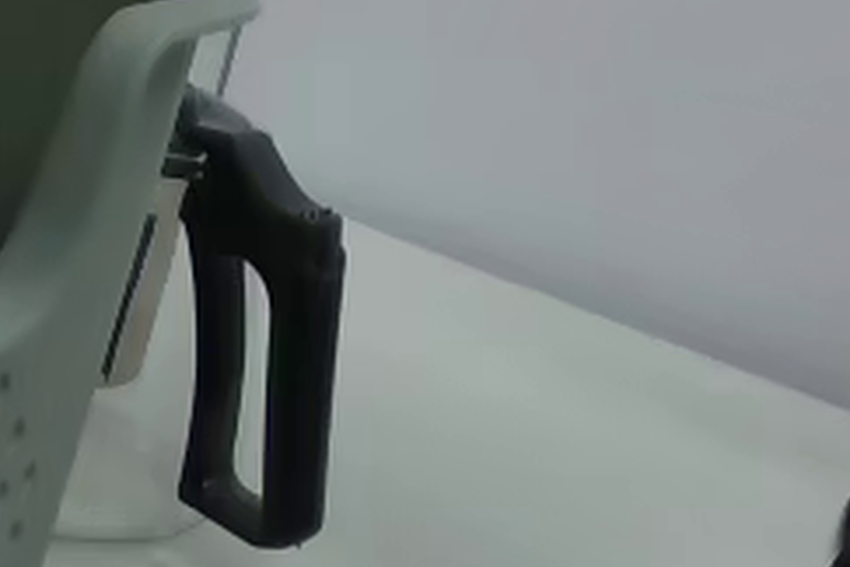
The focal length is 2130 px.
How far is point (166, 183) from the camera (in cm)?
54.8
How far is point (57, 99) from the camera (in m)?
0.357
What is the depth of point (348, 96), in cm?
96.0
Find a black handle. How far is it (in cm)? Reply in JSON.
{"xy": [246, 208], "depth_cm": 54.2}
